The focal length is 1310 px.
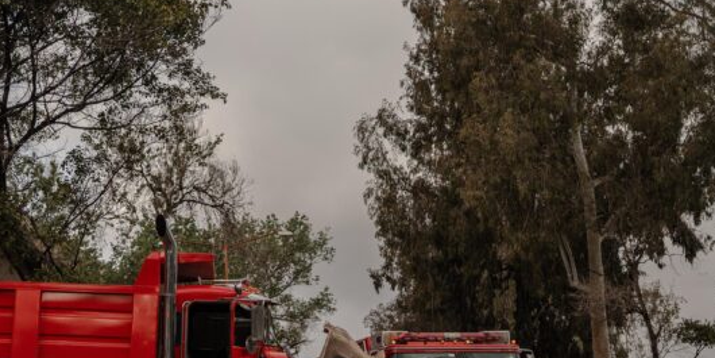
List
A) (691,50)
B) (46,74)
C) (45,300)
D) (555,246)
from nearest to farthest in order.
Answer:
(45,300) < (46,74) < (691,50) < (555,246)

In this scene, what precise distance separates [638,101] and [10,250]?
18747 millimetres

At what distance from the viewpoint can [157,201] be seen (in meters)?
25.0

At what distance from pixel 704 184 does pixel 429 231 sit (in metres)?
11.6

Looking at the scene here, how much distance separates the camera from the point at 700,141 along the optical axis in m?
32.8

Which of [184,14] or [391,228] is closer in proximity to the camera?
[184,14]

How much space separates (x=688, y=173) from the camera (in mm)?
33608

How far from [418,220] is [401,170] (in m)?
2.07

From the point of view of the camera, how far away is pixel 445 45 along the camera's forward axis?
39.6m

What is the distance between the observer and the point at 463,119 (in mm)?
39857

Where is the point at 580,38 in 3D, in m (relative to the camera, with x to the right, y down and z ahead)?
(6.59, -4.15, 38.74)

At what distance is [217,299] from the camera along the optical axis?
16.6 m

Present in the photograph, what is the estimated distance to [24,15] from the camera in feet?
67.0

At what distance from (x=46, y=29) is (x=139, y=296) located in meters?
6.41

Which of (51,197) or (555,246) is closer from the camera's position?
(51,197)

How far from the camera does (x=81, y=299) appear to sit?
1626 centimetres

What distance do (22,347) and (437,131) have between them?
2799cm

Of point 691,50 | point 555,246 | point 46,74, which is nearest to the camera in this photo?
point 46,74

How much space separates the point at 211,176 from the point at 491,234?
13.8 m

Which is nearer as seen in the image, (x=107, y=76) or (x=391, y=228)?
(x=107, y=76)

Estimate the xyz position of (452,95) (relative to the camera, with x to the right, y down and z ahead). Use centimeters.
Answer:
(292, -258, 4028)

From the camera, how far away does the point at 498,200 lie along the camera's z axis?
37198 mm

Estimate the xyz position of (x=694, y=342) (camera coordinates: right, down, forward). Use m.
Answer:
(10.30, 5.00, 40.27)
